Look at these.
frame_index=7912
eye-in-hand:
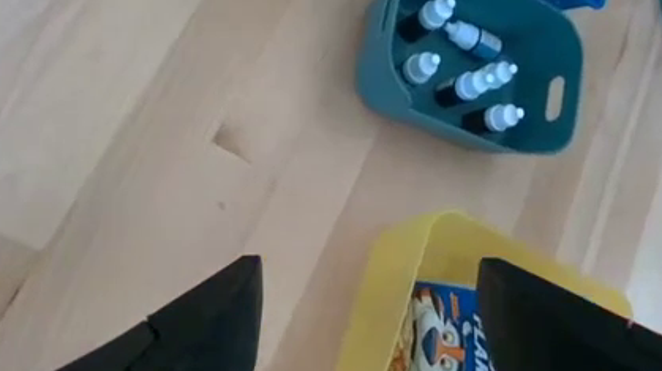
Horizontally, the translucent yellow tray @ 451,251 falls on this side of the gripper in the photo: right
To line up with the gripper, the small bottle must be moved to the left in this image.
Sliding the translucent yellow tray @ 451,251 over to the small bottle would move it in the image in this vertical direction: up.
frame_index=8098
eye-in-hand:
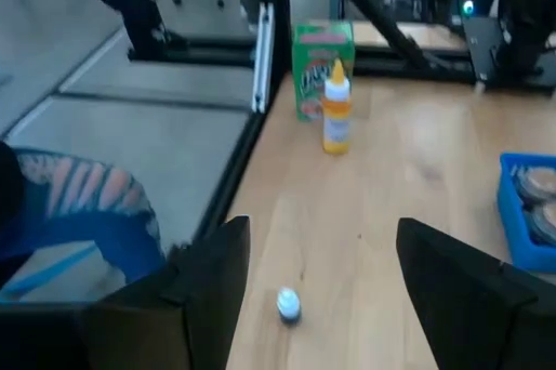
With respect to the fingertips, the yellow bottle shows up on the right side of the frame.
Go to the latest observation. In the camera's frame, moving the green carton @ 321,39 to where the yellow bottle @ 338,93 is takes 1.6 centimeters right, 6.7 centimeters down and 1.9 centimeters back.
